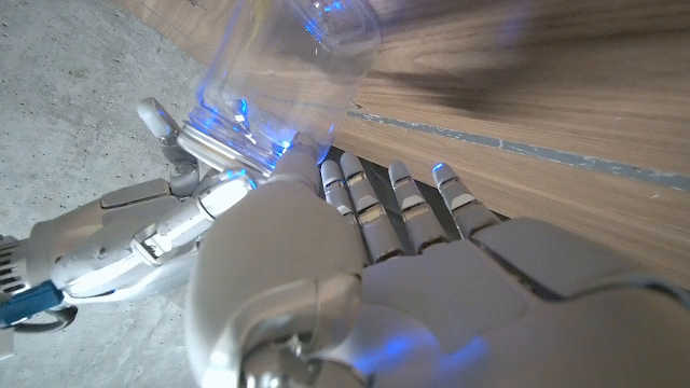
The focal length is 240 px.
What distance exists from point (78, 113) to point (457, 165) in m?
0.91

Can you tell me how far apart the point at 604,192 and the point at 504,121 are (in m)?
0.10

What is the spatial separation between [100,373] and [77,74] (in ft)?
3.15

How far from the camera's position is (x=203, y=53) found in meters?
0.56

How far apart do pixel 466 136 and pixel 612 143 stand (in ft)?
0.34

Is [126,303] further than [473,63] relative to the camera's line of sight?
Yes

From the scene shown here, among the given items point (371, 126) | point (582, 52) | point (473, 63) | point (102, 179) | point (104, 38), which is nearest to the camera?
point (582, 52)

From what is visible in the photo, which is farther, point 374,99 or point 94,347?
point 94,347

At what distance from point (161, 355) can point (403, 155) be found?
1.26 meters

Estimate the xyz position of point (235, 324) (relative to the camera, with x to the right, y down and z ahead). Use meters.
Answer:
(-0.021, 0.021, 0.046)

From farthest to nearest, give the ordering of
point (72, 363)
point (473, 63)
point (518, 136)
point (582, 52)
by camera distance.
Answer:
point (72, 363) > point (518, 136) > point (473, 63) > point (582, 52)

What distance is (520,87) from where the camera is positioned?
5.71 inches

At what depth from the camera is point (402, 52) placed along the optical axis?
175mm

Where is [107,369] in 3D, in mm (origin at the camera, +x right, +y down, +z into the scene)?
(-904, 568, 904)

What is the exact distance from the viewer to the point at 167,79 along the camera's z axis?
69.9 cm

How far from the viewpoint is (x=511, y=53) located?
0.13 meters

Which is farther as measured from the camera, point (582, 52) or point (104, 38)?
point (104, 38)

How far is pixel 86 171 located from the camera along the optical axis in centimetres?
66.9

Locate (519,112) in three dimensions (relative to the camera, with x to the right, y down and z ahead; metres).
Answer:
(0.119, -0.059, 0.165)

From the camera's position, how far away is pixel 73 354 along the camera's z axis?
81.6cm

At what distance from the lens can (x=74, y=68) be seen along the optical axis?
58.9 centimetres

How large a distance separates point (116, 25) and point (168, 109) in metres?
0.20

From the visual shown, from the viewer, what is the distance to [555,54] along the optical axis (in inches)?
4.51
